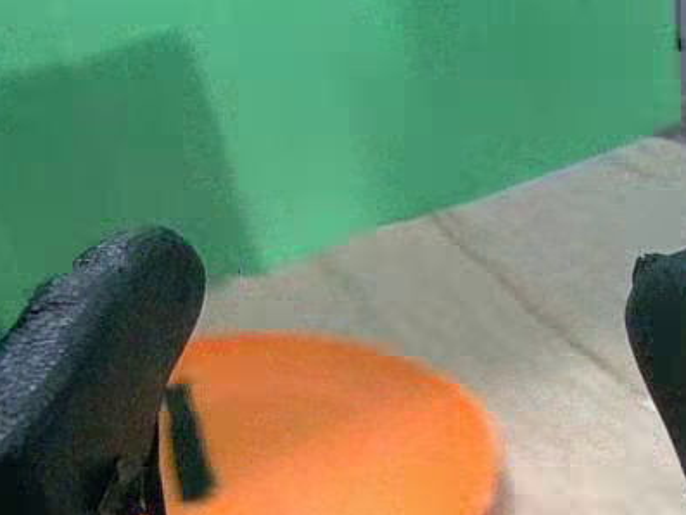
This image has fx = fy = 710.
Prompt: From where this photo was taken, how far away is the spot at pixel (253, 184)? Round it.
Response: The spot at pixel (253, 184) appears at a camera distance of 50 centimetres.

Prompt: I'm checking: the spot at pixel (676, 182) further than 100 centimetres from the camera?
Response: No

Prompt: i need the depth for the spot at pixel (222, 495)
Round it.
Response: The depth of the spot at pixel (222, 495) is 32 centimetres.

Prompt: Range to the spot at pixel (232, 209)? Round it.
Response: In camera coordinates, the spot at pixel (232, 209) has a depth of 50 centimetres.

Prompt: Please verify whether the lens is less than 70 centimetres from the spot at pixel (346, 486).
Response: Yes

